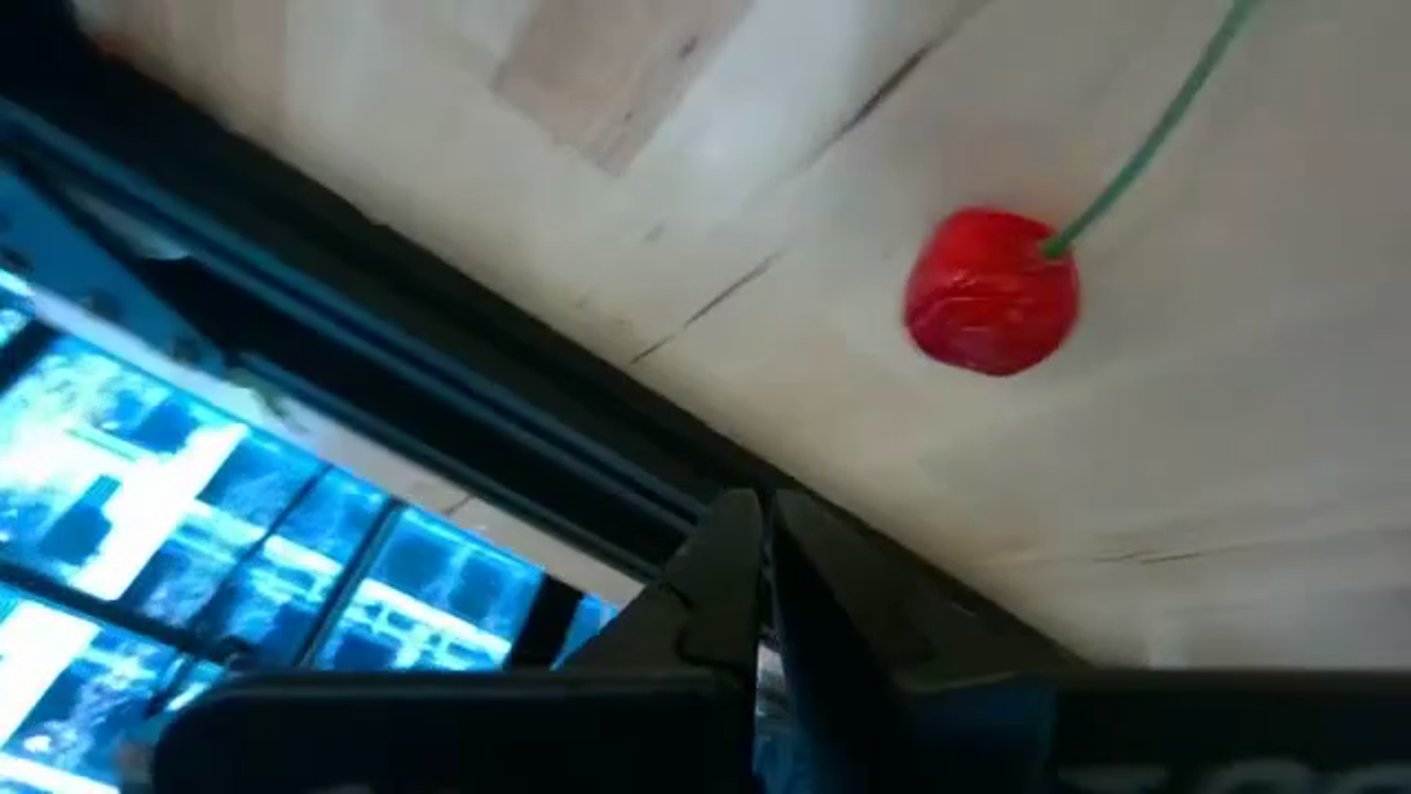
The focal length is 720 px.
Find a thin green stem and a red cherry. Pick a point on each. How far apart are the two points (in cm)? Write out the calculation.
Thin green stem: pixel (1050, 252), depth ≈ 9.5 cm
Red cherry: pixel (993, 296), depth ≈ 9.5 cm
Difference across the image ≈ 1.0 cm
Depth difference = 9.5 - 9.5 = 0.0 cm
Distance = sqrt(difference across the image^2 + depth difference^2) = sqrt(1.0^2 + 0.0^2) = 1.0 cm
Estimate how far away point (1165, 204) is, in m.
0.094
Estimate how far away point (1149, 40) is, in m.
0.078
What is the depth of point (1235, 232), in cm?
9.4
